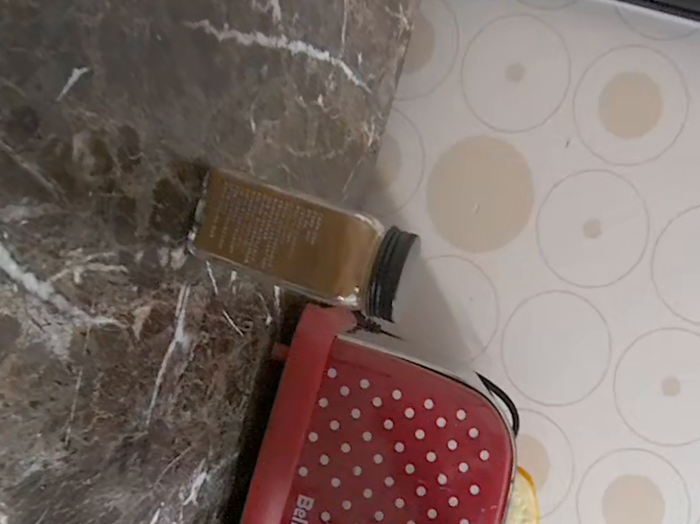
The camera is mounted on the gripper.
**Question:** wondering how long the brown bottle at (327, 251) is
(A) 0.07m
(B) 0.04m
(C) 0.10m
**Answer:** C

**Question:** What does the brown bottle at (327, 251) measure across?
(A) 0.19m
(B) 0.09m
(C) 0.02m
(D) 0.04m
**Answer:** D

**Question:** Distance of the brown bottle at (327, 251) from the lens?
(A) 1.03m
(B) 0.58m
(C) 0.33m
**Answer:** C

